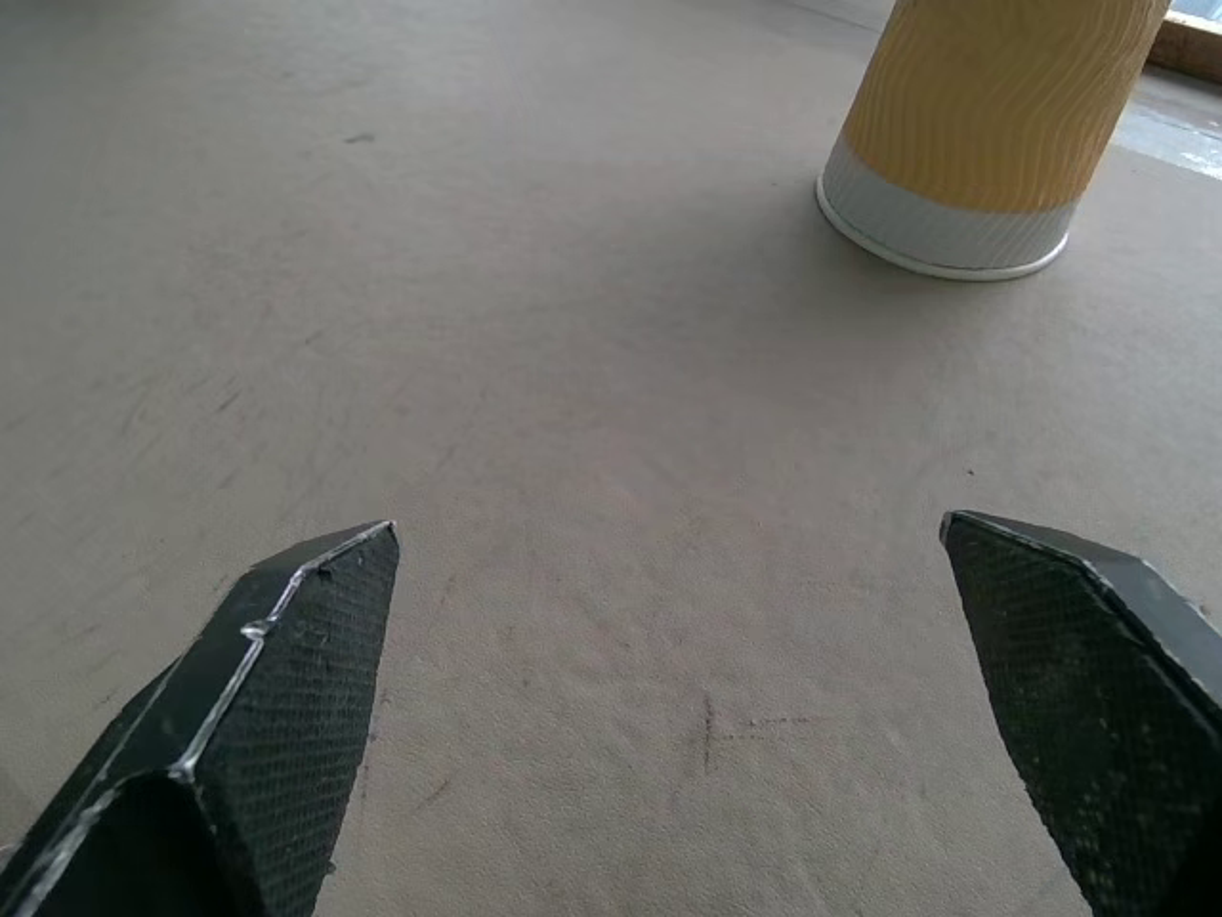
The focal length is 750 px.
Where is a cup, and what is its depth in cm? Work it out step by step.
Position in the image: (974, 134)
Edges: (869, 62), (1098, 162)
Span in the image = √((1098 - 869)² + (162 - 62)²) = 250 px
Actual span ≈ 6.7 cm
Distance from the camera = focal length × actual span / span in the image = 750 × 6.7 / 250 = 20.1 cm
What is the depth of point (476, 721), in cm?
12.1
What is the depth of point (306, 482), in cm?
15.0
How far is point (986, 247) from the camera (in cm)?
20.5
